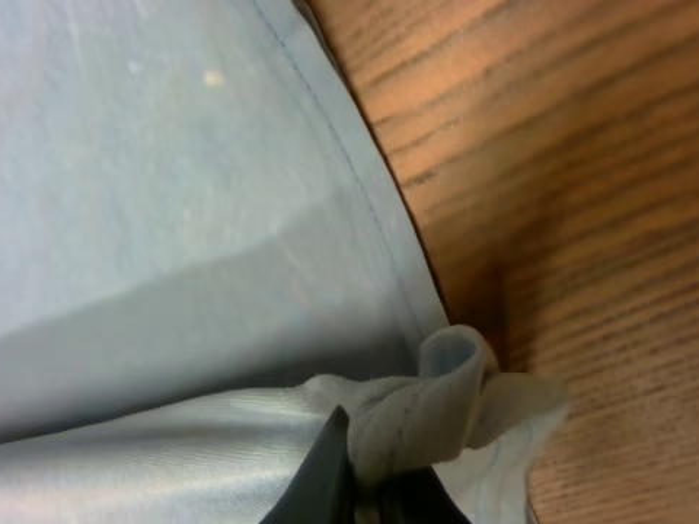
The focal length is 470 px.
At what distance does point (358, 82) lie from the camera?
12.8 centimetres

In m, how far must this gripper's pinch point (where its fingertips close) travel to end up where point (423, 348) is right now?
0.054

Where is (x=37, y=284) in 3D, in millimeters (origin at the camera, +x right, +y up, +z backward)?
(-125, -9, -192)

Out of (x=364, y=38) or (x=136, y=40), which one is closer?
(x=364, y=38)

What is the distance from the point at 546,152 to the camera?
119 mm

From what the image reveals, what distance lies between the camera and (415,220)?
5.31 inches

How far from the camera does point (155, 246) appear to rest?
0.547 ft

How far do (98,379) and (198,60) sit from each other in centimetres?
13.5

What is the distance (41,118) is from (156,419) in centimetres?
11.9

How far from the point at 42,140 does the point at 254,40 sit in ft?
0.296

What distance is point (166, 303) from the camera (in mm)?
173

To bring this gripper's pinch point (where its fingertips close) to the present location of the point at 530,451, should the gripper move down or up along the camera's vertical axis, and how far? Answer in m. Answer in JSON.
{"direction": "down", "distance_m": 0.024}

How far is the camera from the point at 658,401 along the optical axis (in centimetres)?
12.8

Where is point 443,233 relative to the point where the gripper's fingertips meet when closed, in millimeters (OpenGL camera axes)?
(24, 43, -39)

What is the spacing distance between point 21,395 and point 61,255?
80 mm

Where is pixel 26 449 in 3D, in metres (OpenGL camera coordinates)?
(-0.146, -0.085, -0.218)

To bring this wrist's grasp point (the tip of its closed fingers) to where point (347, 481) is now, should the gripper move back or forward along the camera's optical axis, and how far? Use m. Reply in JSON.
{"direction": "back", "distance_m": 0.025}

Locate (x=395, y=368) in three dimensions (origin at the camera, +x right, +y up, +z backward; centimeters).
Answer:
(1.5, -3.4, -15.1)

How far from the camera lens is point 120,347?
0.613ft

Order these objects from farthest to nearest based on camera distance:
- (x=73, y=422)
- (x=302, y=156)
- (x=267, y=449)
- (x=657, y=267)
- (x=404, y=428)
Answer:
(x=73, y=422), (x=267, y=449), (x=302, y=156), (x=657, y=267), (x=404, y=428)

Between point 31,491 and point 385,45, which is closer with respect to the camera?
point 385,45

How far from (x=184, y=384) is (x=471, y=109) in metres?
0.142

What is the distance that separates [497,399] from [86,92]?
16.2 cm

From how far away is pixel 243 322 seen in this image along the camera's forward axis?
0.540 ft

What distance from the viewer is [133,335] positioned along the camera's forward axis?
7.19 inches

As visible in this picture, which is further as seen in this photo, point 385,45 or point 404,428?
point 385,45

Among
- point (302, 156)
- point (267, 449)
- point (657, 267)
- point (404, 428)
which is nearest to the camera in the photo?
point (404, 428)
